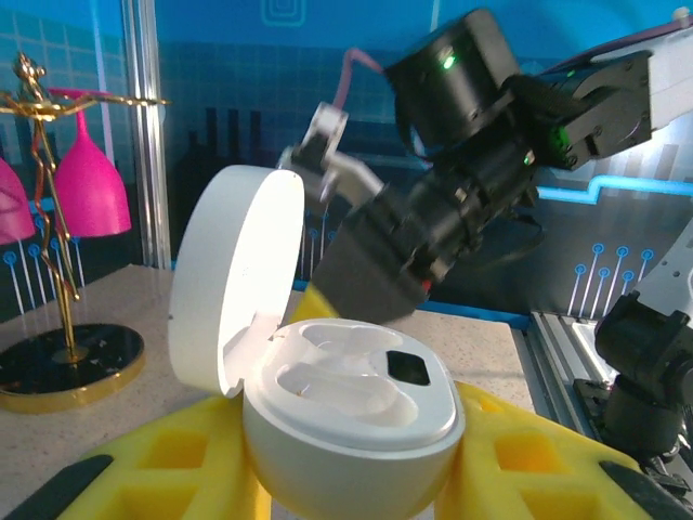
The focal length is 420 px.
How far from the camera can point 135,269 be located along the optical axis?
2.614 feet

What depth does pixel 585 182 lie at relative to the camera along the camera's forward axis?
2.155 feet

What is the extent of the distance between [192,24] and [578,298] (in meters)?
0.81

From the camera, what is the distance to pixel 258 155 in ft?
2.51

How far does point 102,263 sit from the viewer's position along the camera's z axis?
0.75 metres

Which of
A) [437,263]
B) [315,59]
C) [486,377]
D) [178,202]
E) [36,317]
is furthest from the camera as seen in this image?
[178,202]

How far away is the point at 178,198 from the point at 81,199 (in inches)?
13.43

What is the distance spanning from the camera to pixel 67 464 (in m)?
0.36

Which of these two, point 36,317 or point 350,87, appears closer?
point 36,317

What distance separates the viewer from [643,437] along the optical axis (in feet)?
1.30

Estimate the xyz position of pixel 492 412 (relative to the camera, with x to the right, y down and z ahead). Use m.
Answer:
(0.027, 0.028, 0.076)

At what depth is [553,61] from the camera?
62.9 centimetres

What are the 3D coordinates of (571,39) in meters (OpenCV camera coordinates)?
(0.333, -0.325, 0.617)

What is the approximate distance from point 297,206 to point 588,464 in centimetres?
7.5

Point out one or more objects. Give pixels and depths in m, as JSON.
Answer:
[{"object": "white charging case", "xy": [357, 416], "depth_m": 0.065}]

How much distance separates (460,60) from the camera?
242mm

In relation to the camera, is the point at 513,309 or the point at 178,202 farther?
the point at 178,202

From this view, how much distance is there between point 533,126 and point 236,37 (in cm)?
61.5
